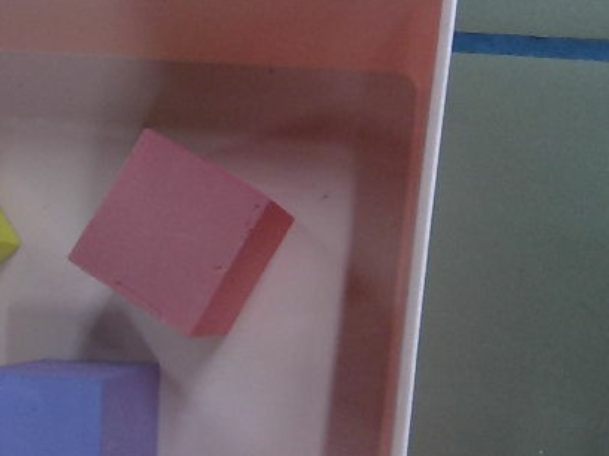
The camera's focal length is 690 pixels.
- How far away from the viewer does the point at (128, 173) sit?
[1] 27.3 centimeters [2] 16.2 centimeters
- [1]
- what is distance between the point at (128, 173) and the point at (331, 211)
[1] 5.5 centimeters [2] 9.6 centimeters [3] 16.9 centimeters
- [2]
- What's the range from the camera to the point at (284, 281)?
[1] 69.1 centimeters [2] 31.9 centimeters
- [2]
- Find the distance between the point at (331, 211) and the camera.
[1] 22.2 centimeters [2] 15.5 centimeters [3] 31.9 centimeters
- [3]
